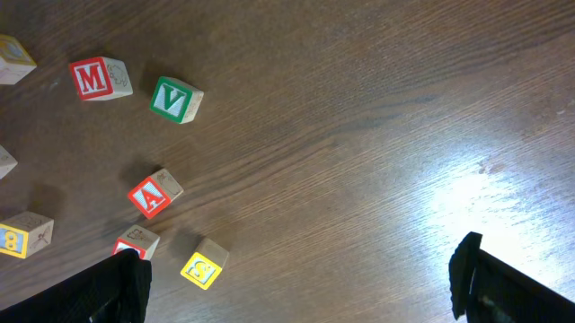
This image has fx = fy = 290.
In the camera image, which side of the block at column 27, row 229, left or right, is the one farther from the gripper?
left
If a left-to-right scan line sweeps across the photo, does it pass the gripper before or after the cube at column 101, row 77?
after
